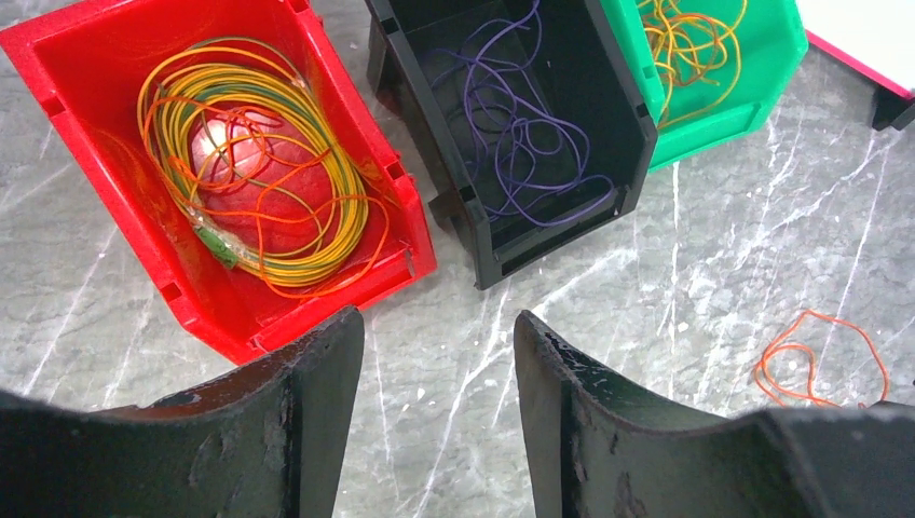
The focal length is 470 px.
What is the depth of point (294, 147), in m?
0.285
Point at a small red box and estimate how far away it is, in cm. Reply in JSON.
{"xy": [84, 51], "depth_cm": 20.4}
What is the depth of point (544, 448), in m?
0.098
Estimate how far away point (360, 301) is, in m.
0.260
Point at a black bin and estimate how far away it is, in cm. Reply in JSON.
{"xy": [579, 86], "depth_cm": 28.5}
